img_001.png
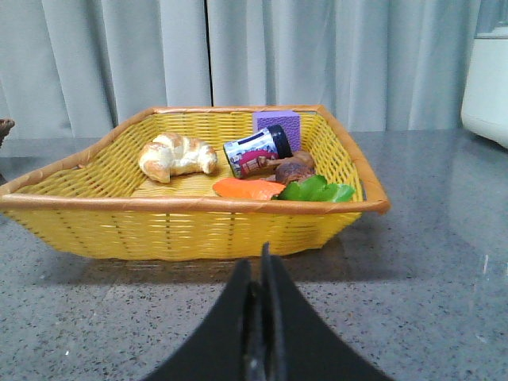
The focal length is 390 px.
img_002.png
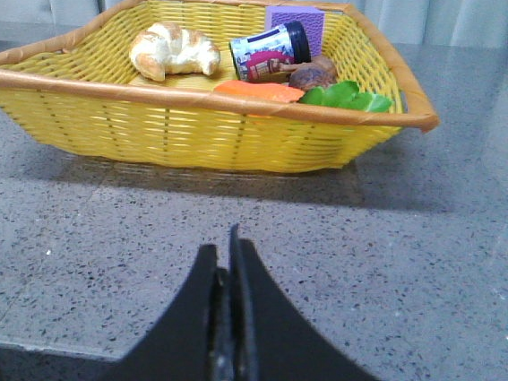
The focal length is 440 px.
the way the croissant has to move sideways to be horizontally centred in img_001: right.
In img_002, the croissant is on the left.
